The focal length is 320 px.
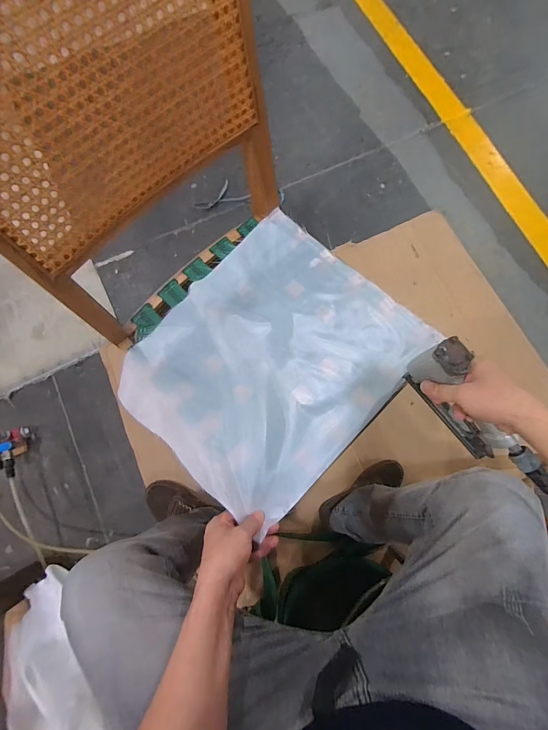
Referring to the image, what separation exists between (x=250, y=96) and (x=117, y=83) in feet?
0.645

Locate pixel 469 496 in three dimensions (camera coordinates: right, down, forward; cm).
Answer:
(29.8, 20.2, 49.0)

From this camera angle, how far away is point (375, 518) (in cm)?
66.8

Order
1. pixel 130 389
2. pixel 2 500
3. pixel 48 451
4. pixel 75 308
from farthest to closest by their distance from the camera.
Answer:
1. pixel 48 451
2. pixel 2 500
3. pixel 130 389
4. pixel 75 308

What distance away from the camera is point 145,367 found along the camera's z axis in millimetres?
592

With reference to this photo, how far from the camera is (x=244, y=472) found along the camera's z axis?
52.4cm

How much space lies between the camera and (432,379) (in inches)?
18.81

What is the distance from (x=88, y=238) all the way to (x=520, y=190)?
1.390 meters

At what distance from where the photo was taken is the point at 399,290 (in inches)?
44.20

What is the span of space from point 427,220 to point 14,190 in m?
1.200

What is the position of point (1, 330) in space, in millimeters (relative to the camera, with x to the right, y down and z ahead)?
(-920, -114, 1094)

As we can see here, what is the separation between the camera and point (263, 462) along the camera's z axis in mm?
532

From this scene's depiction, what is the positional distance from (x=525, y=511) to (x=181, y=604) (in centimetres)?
49.9

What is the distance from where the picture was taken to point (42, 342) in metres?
1.090

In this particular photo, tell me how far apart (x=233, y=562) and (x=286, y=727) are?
0.176 m

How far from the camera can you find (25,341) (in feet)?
3.536

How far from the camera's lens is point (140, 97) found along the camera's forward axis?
402mm

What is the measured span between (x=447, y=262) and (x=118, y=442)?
48.73 inches

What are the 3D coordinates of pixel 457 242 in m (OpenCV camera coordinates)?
(0.629, -0.417, 1.135)

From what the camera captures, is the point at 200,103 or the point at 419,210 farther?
the point at 419,210

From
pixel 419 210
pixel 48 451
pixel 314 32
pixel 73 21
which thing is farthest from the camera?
pixel 314 32

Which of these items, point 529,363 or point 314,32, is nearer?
point 529,363

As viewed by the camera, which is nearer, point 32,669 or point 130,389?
point 130,389
